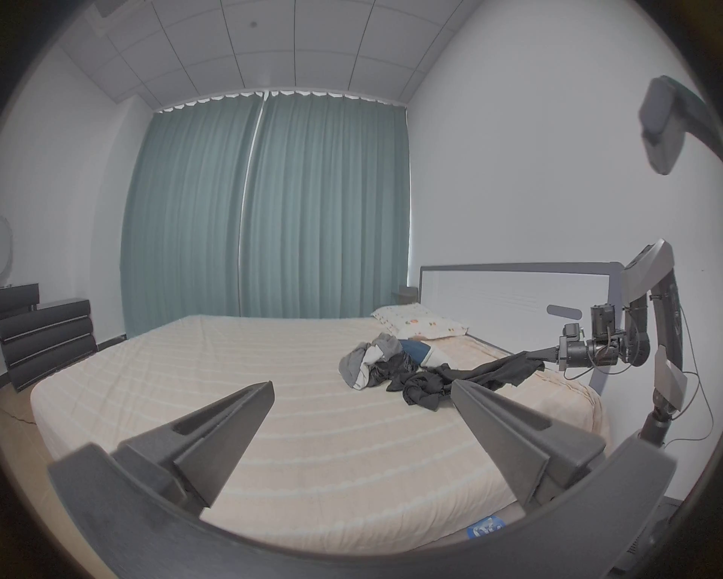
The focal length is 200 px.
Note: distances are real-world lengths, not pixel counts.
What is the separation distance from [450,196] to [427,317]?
2.918 ft

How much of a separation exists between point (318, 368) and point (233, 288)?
144.5cm

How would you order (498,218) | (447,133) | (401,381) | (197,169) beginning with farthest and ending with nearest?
1. (197,169)
2. (447,133)
3. (498,218)
4. (401,381)

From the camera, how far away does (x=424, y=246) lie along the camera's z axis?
1.691 metres

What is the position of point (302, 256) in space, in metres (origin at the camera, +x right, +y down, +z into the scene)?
(-0.542, -0.314, 1.812)

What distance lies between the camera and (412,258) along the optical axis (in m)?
1.940

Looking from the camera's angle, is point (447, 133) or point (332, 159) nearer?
point (447, 133)

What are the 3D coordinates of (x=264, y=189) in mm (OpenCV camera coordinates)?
(-930, -968, 1663)

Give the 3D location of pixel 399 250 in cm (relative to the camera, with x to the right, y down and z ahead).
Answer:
(42.1, -41.6, 202.5)

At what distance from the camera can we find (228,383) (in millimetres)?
546

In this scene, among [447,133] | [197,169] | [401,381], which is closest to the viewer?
[401,381]

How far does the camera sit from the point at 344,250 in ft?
6.213

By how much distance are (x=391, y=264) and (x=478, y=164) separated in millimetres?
1246

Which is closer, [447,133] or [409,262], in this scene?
[447,133]

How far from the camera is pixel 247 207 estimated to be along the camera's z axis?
164.8cm

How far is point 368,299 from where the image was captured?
200.1 centimetres

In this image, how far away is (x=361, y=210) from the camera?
1890 mm

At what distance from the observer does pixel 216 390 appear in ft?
1.634

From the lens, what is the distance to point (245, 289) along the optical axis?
67.61 inches

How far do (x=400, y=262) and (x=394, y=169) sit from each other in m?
1.039

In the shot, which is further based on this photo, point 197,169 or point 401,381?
point 197,169

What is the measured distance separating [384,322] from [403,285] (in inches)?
30.52

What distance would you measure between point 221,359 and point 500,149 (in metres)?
1.717
